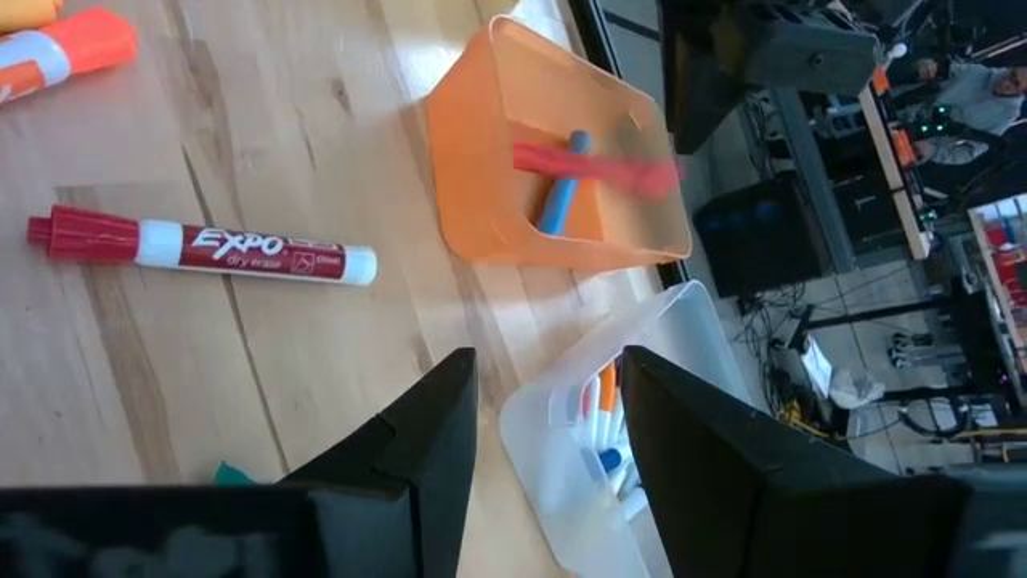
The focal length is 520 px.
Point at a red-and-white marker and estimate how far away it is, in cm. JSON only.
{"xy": [84, 235], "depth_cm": 16.8}
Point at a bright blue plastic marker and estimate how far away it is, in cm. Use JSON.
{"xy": [562, 195], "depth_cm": 36.5}
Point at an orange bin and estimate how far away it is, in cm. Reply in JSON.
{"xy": [519, 93], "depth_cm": 34.7}
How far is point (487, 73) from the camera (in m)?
0.27
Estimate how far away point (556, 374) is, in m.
0.31
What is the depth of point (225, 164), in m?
0.22
